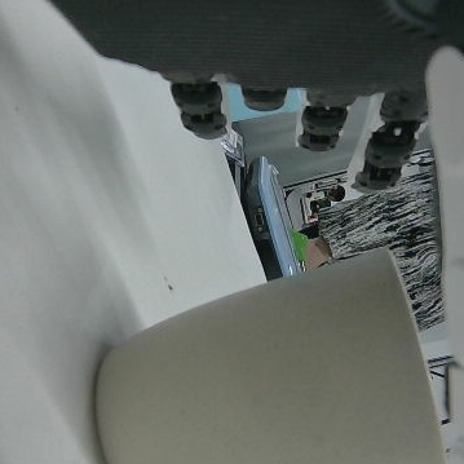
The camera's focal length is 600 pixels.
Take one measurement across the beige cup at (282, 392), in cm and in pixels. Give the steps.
True size ≈ 10.6 cm
Edges: (100, 431), (424, 363)
Apparent size = √((424 − 100)² + (431 − 363)²) = 331 px
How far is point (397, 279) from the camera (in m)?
0.181
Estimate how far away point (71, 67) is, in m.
0.253
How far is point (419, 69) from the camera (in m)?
0.090
